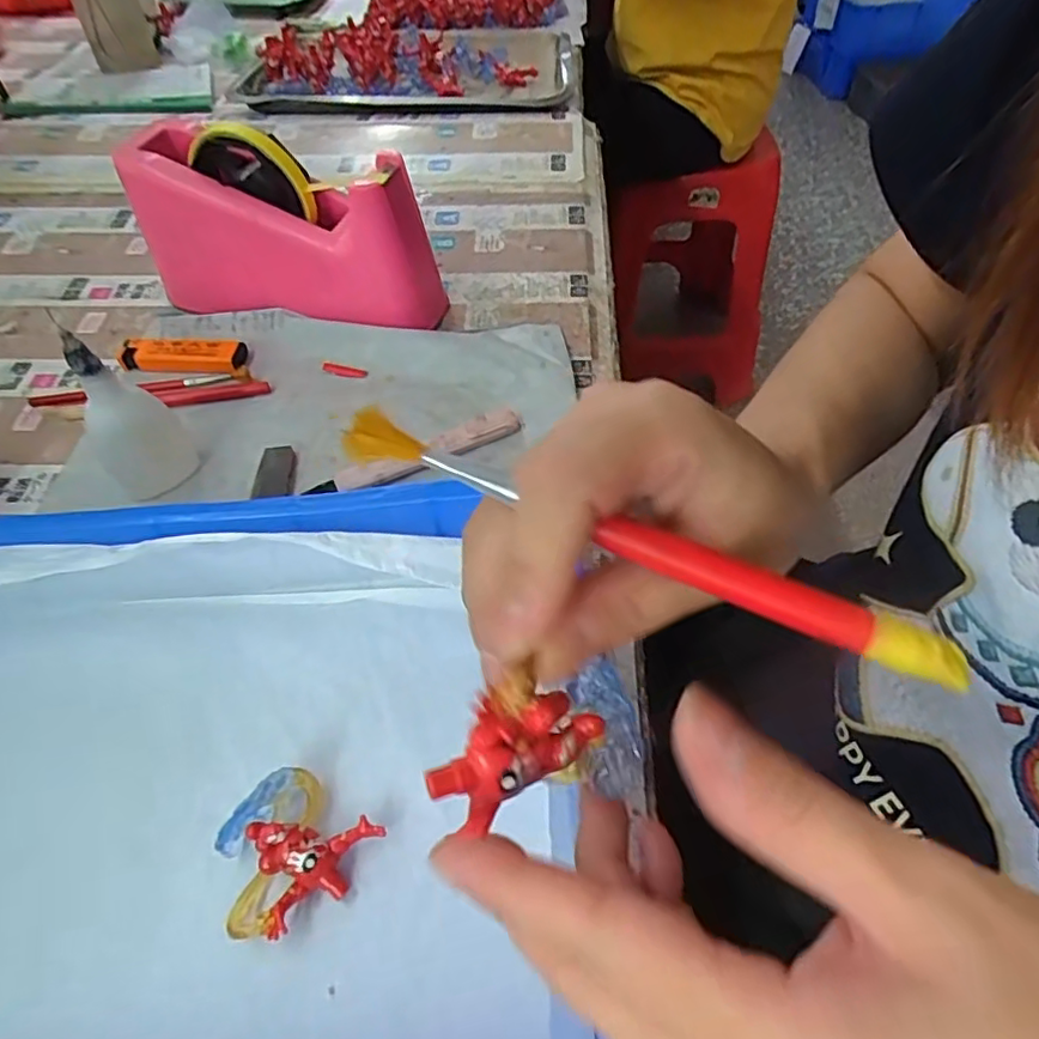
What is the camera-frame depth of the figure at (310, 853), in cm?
25.5
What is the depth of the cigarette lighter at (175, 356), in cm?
43.6
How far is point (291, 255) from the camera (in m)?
0.404
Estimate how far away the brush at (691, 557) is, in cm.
14.8
